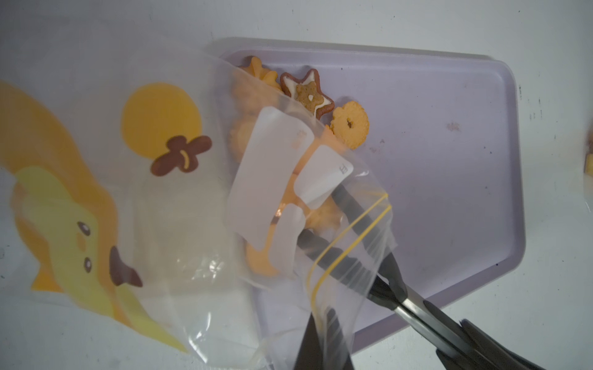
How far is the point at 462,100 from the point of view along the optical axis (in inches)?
10.74

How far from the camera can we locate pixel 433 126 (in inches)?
10.05

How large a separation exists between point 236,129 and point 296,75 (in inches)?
3.00

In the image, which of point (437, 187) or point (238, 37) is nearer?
point (238, 37)

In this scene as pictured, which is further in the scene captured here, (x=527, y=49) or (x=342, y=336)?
(x=527, y=49)

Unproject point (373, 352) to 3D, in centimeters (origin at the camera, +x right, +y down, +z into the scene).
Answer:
(6.8, 16.3, 23.1)

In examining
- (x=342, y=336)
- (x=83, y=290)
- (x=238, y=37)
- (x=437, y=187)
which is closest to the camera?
(x=342, y=336)

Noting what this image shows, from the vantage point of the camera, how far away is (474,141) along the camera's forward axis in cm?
28.3

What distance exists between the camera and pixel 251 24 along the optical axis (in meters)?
0.178

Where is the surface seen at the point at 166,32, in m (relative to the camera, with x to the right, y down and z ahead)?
(-0.110, -0.116, 0.156)

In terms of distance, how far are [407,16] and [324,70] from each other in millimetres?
131

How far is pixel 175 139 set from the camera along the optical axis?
0.151 m

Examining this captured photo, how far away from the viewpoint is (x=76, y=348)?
0.143 metres

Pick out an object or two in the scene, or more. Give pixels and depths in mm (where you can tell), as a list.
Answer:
- brown star cookie (306, 92): 184 mm
- scalloped ring cookie (349, 125)
- resealable bag (205, 224)

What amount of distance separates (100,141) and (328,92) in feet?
0.594

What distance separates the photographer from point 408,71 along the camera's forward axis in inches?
9.40

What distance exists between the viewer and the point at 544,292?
356 mm

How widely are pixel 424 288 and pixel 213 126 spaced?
0.281 metres
